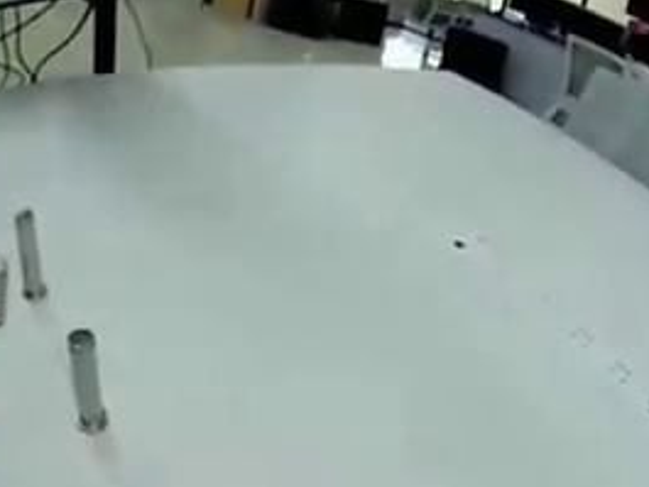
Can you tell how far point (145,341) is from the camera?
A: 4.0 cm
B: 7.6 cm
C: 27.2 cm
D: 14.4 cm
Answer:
C
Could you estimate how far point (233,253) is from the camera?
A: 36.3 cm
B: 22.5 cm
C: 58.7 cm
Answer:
A
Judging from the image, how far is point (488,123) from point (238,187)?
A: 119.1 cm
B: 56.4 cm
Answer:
B
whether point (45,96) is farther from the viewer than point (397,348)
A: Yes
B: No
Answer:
A
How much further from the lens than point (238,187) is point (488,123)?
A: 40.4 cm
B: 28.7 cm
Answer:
A
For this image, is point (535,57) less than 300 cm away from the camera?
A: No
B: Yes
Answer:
A
